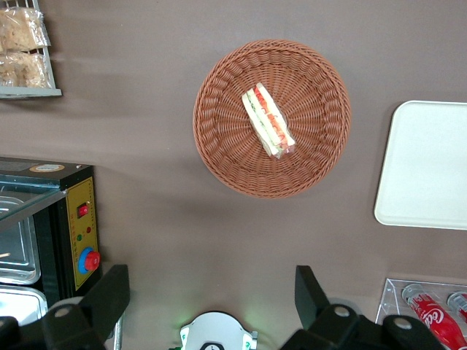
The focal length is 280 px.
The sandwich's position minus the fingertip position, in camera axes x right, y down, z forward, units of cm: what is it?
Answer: (6.9, -15.4, 33.0)
